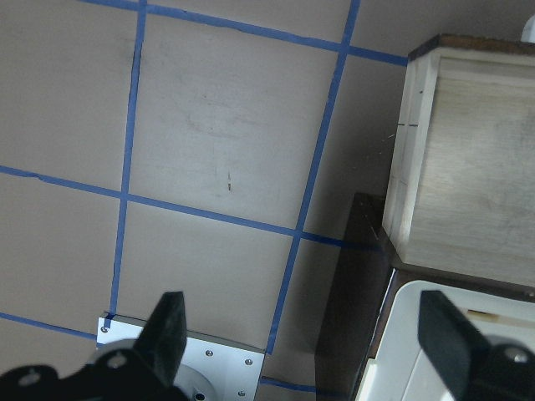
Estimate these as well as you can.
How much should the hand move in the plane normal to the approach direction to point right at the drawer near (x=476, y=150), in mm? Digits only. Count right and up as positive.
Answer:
(168, 41)
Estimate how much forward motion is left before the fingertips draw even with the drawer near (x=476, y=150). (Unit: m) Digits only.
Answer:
0.213
